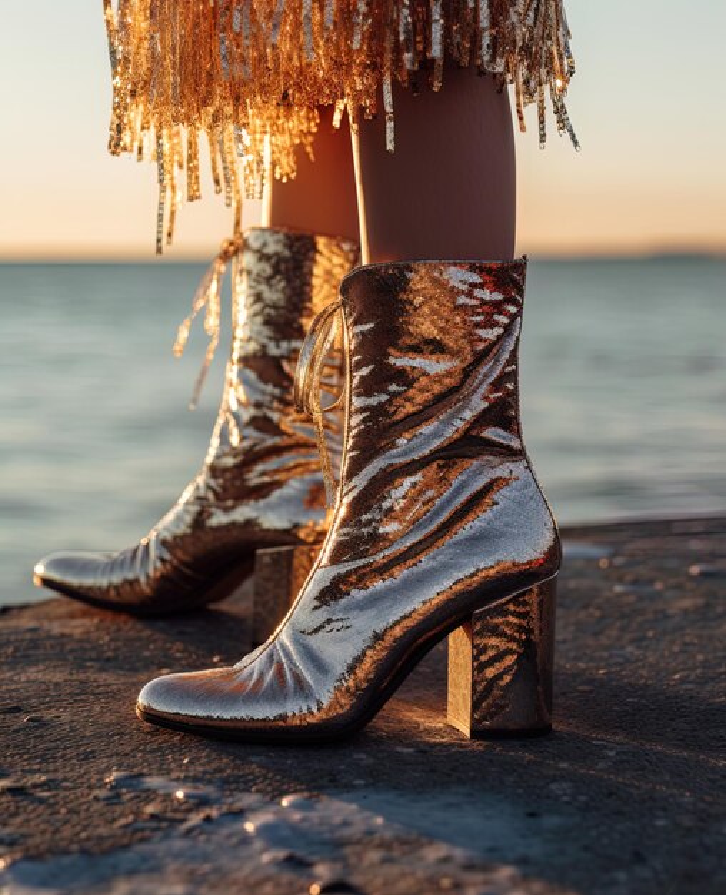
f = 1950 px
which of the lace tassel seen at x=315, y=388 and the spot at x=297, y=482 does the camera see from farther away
spot at x=297, y=482
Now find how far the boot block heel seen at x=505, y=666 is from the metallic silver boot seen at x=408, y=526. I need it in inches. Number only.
4
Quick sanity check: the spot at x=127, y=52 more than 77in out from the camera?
no
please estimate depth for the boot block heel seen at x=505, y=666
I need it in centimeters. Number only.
110
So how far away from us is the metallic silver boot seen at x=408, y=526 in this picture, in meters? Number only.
1.10
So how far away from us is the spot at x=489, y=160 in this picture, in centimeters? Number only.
113
